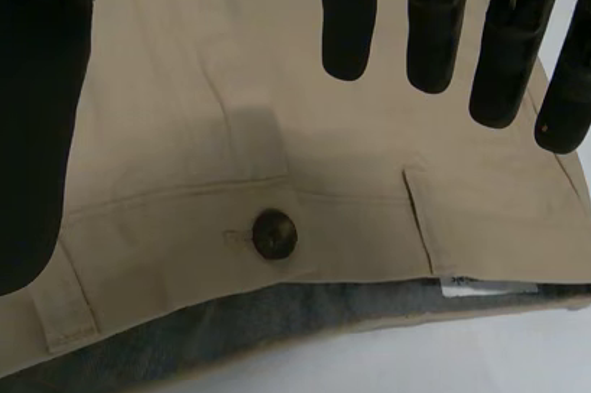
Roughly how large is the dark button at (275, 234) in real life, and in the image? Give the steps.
Physical size ≈ 1.8 cm
Edges: (275, 210), (275, 259)
Size in the image = 259 − 210 = 49 px
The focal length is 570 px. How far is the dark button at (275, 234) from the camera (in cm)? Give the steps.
Depth = focal length × physical size ÷ size in the image = 570 × 1.8 ÷ 49 = 20.9 cm
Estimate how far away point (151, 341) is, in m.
0.178
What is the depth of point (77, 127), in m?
0.182
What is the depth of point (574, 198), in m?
0.339
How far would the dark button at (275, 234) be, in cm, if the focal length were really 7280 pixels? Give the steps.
Depth = focal length × physical size ÷ size in the image = 7280 × 1.8 ÷ 49 = 267.4 cm
